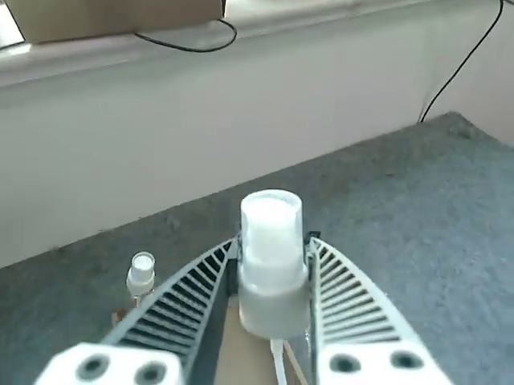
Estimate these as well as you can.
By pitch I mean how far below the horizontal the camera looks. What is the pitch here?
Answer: 43°
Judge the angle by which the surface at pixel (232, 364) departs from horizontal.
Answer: 0°
